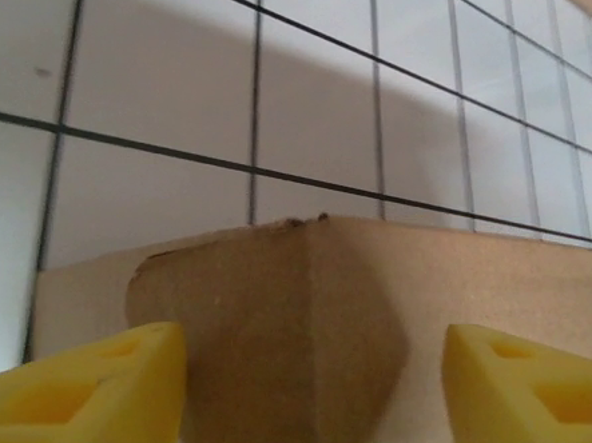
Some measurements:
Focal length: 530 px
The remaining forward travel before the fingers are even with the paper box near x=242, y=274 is 0.2 inches.
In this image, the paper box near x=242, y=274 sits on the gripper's left.
